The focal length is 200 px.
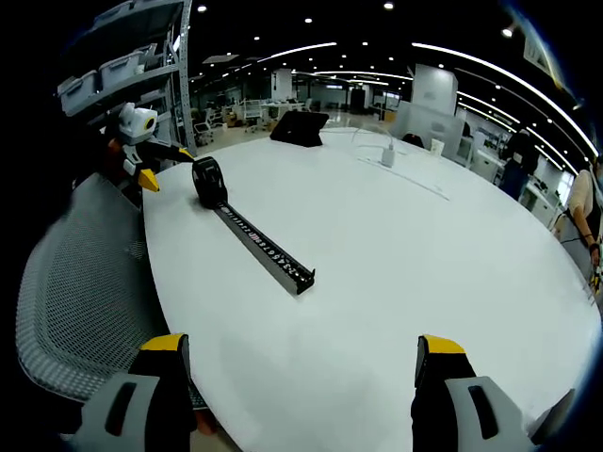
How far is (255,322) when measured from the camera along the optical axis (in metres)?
0.174

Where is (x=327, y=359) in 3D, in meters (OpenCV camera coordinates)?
(0.021, 0.103, 0.147)

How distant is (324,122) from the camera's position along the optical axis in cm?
60.4

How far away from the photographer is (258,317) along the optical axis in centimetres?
17.8

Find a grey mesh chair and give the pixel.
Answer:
[86, 282]

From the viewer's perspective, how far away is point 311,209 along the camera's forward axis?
1.014 ft

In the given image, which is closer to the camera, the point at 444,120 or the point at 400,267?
the point at 400,267

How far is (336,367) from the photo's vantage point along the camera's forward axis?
0.141 metres

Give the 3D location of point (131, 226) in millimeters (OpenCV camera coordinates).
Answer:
(-345, -25, 292)

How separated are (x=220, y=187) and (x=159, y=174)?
1.339 feet

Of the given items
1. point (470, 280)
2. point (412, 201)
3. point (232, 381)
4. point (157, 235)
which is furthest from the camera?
point (412, 201)

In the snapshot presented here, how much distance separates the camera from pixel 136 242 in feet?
0.911

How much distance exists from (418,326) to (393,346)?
0.037 meters

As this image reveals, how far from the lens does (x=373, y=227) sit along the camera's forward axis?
0.278 metres

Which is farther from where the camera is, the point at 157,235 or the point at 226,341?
the point at 157,235

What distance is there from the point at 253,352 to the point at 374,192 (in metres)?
0.333

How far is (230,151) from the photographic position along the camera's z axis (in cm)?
62.1

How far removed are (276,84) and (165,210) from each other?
594.6 centimetres
